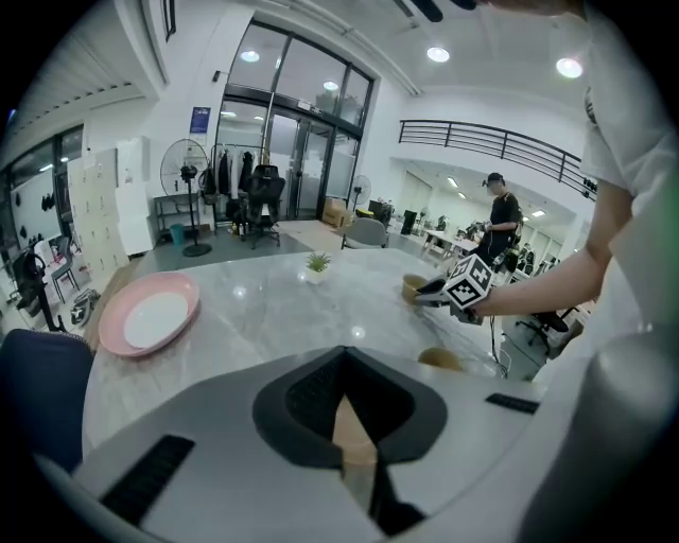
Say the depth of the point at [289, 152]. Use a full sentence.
The z-distance from the camera to the point at [289, 152] is 2.91m.
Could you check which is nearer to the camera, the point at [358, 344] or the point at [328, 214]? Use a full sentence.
Of the point at [358, 344] and the point at [328, 214], the camera is closer to the point at [358, 344].
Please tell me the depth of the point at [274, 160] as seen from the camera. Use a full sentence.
The z-distance from the camera to the point at [274, 160] is 2.80m.
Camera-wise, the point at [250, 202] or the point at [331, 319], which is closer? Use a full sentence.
When the point at [250, 202] and the point at [331, 319] are compared by distance to the camera, the closer is the point at [331, 319].
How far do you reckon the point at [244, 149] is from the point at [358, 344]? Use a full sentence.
Measured in 3D, the distance from the point at [244, 149] to the point at [358, 344] is 3.39m.
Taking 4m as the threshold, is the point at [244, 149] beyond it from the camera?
nope
